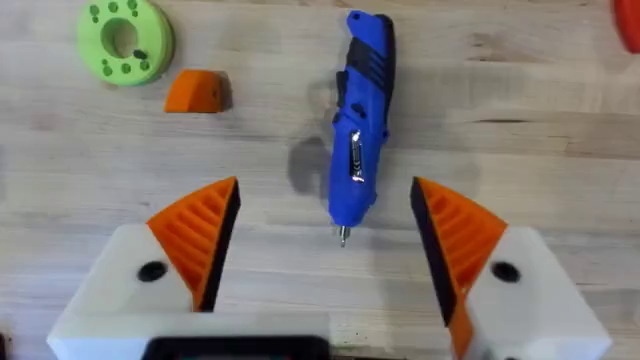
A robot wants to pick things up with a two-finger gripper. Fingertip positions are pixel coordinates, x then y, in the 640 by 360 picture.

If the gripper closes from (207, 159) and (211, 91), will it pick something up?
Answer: No

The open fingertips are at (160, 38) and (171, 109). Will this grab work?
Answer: No

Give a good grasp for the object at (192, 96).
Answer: [[152, 86], [229, 100]]

